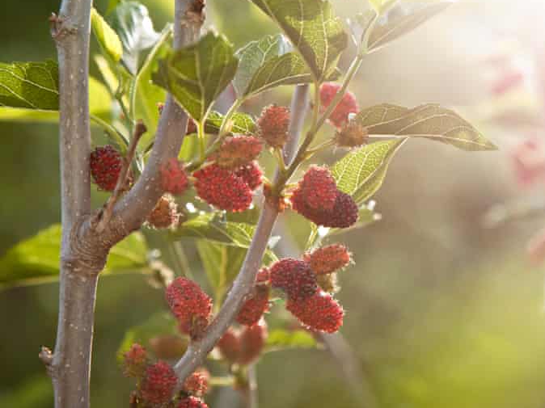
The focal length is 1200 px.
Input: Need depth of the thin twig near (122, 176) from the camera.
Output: approx. 0.380 m
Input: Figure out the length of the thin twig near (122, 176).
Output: approx. 0.037 m
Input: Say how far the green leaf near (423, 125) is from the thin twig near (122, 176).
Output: approx. 0.104 m
